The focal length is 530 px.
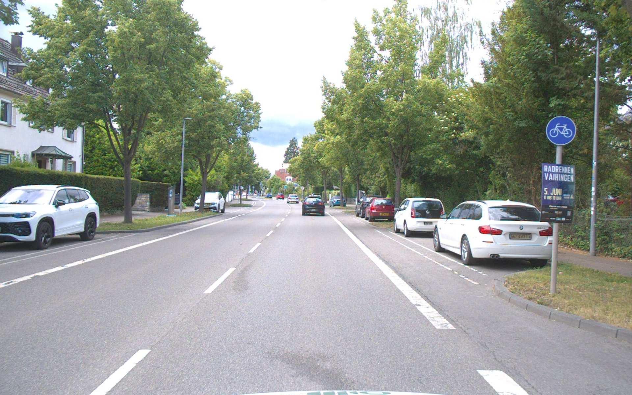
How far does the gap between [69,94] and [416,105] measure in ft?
48.1

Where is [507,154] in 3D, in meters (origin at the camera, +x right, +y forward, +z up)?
(7.03, 20.08, 1.43)

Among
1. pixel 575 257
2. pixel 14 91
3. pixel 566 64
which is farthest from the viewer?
pixel 14 91

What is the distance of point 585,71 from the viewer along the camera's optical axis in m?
15.4

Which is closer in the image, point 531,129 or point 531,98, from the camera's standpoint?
point 531,98

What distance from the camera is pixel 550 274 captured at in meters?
9.95

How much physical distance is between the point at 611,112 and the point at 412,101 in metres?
11.0

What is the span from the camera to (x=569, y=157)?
1861 cm

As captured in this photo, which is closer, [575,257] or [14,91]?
[575,257]

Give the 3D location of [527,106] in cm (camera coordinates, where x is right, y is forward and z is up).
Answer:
(614, 1583, 248)

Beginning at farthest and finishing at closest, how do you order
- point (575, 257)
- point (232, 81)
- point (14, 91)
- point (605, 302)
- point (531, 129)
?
point (232, 81) > point (14, 91) > point (531, 129) > point (575, 257) > point (605, 302)

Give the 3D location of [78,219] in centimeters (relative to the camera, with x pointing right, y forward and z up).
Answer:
(-735, 1606, -72)

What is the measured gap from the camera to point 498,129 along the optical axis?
18473 mm

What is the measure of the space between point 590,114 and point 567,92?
2.56 metres

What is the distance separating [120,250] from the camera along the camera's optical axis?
47.1ft

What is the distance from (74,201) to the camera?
662 inches

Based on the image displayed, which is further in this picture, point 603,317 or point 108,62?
point 108,62

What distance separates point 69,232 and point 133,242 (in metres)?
1.87

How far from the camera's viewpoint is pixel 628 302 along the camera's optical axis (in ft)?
23.3

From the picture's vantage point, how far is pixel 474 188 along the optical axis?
26.1 meters

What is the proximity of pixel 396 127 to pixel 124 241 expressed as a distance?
13.1m

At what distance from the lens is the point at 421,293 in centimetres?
862

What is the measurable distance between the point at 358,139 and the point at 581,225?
49.0 feet
